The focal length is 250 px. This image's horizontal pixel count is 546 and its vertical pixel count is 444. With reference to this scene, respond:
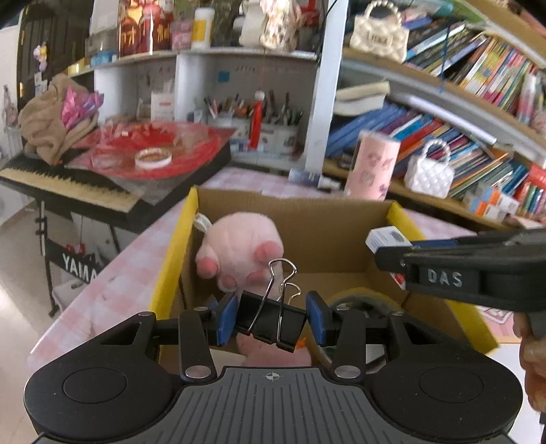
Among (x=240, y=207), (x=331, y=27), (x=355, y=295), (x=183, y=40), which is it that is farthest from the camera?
(x=183, y=40)

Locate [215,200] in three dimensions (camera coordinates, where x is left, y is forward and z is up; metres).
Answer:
(0.061, 0.260, 0.037)

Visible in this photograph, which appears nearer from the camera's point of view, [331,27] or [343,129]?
[331,27]

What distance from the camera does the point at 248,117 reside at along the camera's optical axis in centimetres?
72.7

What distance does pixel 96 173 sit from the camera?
0.42 m

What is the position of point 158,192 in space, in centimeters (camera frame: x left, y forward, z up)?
(19.8, 39.9, 7.4)

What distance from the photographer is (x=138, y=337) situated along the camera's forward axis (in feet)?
0.23

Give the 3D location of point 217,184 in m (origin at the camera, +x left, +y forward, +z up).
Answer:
(0.121, 0.531, 0.111)

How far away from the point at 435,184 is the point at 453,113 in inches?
9.52

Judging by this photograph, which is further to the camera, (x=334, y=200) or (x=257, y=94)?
(x=257, y=94)

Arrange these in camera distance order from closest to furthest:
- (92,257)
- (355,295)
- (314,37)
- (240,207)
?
(355,295)
(240,207)
(314,37)
(92,257)

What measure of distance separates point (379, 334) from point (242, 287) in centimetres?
16.4

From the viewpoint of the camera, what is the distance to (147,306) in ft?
0.85

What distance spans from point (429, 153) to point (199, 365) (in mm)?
655

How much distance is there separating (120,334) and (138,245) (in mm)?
304

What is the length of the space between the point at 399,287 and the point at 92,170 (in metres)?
0.56

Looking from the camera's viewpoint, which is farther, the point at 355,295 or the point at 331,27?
the point at 331,27

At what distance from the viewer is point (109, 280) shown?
0.28 metres

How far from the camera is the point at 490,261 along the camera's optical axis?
2.71 inches

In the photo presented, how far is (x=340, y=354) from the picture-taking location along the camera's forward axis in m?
0.07

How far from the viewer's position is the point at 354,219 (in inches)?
11.35

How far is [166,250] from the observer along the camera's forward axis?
0.34m

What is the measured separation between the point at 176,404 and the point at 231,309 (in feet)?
0.24
